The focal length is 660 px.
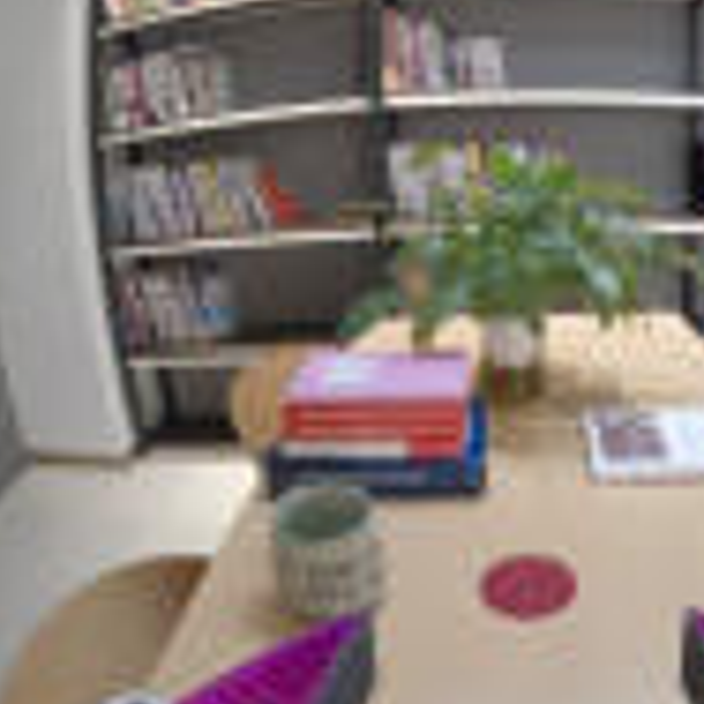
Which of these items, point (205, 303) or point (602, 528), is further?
point (205, 303)

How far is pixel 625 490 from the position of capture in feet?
2.24

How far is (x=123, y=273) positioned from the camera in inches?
99.66

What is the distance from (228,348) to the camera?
94.17 inches

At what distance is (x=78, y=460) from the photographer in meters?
2.56

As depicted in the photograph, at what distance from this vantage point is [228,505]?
2.18 meters

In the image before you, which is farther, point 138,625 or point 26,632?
point 26,632

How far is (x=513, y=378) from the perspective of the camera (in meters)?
0.93

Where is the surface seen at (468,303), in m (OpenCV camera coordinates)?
(0.144, -0.062, 0.815)

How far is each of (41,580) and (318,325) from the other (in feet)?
4.55

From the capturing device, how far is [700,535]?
578 millimetres

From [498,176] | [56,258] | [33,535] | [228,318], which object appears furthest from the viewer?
[228,318]

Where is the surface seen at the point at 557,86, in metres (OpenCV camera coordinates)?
(0.678, -0.942, 2.083)

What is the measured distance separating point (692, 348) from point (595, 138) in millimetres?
1300

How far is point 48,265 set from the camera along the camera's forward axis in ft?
7.52

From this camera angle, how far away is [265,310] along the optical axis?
2616 millimetres

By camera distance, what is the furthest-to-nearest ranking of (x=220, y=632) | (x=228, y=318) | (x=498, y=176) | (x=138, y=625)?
(x=228, y=318) → (x=498, y=176) → (x=138, y=625) → (x=220, y=632)

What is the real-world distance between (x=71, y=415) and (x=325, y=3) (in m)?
1.83

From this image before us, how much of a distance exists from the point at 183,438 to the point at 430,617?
2269 millimetres

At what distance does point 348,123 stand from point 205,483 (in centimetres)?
139.0

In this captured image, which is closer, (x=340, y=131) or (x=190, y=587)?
(x=190, y=587)

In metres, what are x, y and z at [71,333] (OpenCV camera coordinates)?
(-1.105, -0.075, 2.368)

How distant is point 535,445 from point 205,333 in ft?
6.15
